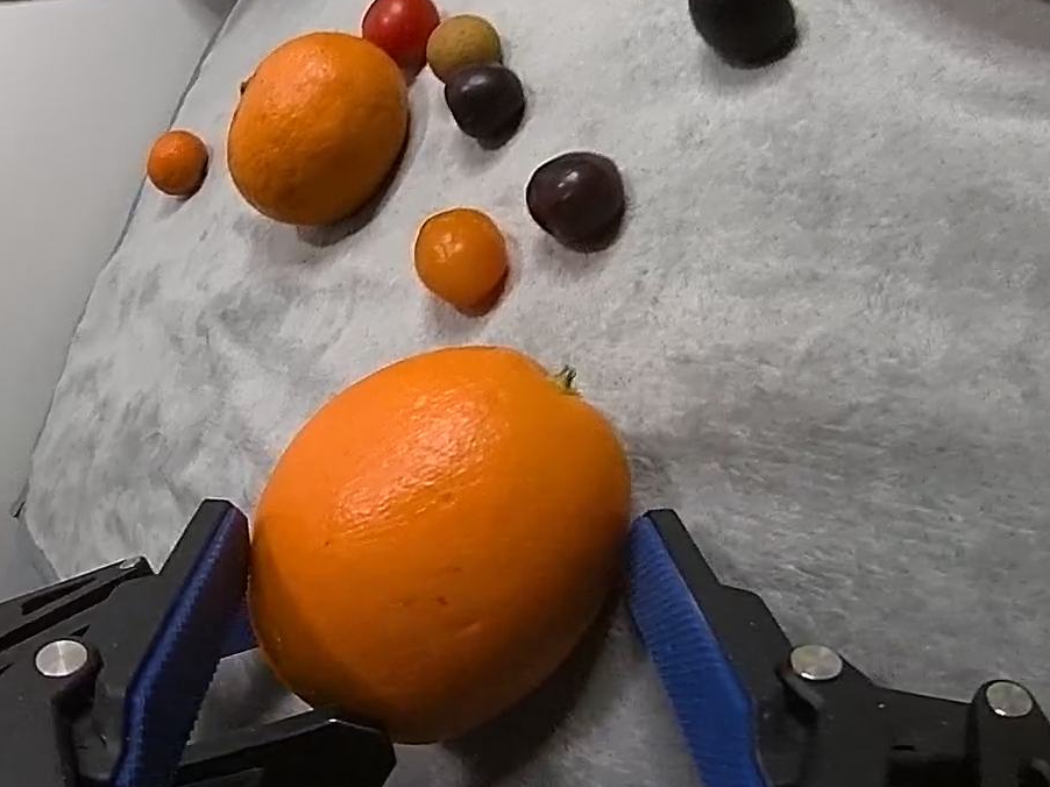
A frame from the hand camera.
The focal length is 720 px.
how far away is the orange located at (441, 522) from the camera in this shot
~102 mm
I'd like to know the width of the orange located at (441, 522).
~61 mm
